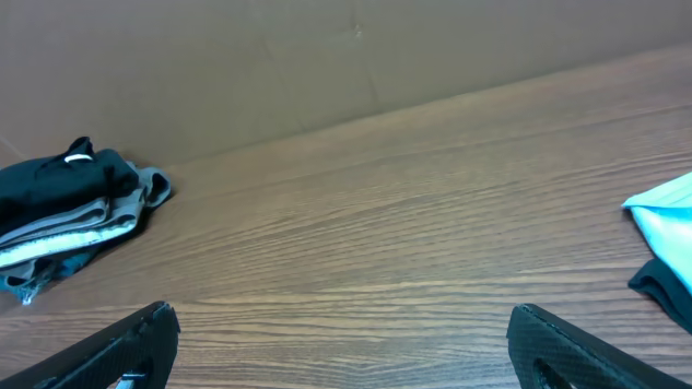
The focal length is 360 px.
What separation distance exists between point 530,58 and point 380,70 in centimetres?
23.0

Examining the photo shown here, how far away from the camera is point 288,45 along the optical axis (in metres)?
0.57

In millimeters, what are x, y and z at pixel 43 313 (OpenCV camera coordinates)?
(-391, 154, 451)

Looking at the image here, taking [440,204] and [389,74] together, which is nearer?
[440,204]

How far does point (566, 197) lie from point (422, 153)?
18.5 centimetres

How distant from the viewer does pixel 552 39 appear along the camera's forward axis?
0.52m

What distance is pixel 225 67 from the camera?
1.992 ft

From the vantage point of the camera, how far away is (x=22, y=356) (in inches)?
15.50

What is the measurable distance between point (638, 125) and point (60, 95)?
0.94 metres

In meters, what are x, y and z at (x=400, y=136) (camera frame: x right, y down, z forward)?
(0.082, -0.088, 0.533)

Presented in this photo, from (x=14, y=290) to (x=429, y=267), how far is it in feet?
1.84

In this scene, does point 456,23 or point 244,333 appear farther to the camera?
point 456,23

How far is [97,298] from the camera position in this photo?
0.44 meters

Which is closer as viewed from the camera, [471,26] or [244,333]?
[244,333]

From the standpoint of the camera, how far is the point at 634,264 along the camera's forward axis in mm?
259

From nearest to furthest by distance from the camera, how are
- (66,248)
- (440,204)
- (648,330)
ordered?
(648,330), (440,204), (66,248)

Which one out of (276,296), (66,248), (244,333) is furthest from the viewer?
(66,248)

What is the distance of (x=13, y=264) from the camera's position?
460 mm

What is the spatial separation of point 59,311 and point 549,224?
570mm

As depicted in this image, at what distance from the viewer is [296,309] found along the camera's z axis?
0.33m

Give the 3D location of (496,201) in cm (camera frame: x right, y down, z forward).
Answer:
(15.1, 0.7, 35.6)

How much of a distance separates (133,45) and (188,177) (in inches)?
9.62

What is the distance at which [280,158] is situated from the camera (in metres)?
0.60
